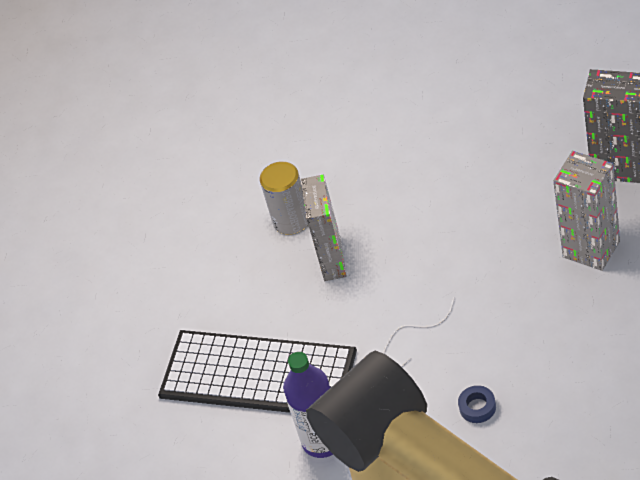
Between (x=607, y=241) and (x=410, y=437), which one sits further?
(x=607, y=241)

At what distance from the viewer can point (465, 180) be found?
10.874 ft

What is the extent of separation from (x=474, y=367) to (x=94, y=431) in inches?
24.26

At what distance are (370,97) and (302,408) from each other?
2.510ft

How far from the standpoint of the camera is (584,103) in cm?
312.3

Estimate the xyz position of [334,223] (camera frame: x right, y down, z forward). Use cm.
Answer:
(2.4, -2.7, 318.2)

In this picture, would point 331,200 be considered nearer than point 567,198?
No

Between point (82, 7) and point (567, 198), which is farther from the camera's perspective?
point (82, 7)

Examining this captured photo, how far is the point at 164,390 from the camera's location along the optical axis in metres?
3.131

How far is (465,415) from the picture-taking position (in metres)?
3.001

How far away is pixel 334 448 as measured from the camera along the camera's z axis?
2.466m

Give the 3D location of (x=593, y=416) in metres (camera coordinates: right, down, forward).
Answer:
(0.418, 0.270, 2.977)

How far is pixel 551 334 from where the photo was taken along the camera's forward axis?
3.086 m

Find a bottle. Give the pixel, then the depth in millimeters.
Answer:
(301, 396), 2895 millimeters

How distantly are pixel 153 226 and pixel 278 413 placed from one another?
1.546ft

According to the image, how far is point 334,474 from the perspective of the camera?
2.993 metres

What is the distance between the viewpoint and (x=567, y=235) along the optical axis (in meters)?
3.120

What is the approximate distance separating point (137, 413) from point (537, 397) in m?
0.641
